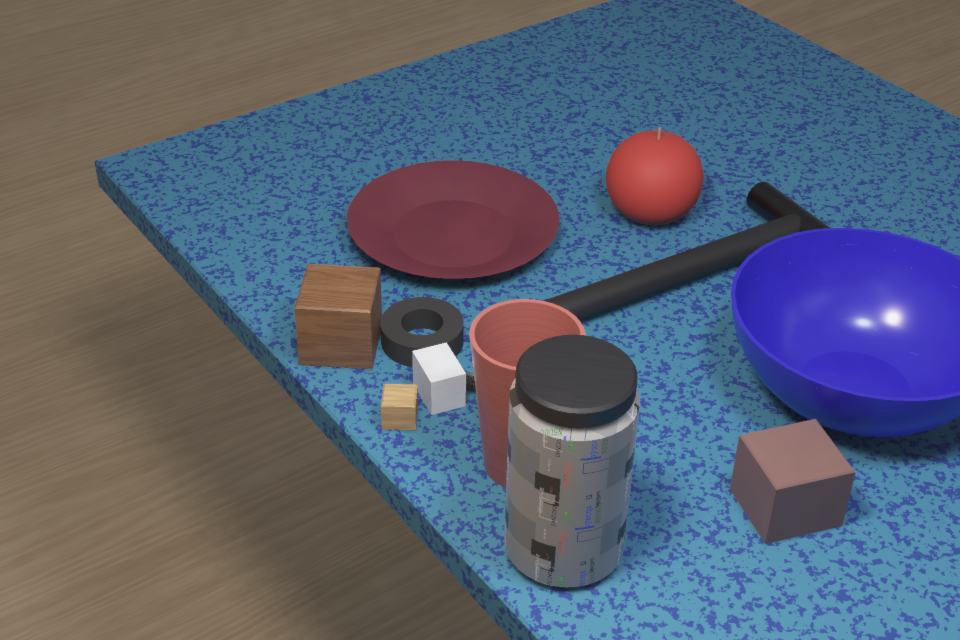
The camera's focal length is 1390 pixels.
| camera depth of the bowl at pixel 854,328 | 1058 mm |
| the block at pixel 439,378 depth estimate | 976 mm |
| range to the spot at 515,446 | 815 mm |
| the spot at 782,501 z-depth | 874 mm |
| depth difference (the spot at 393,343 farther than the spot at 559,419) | 247 mm |
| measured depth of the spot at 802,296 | 1057 mm |
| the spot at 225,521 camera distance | 1748 mm |
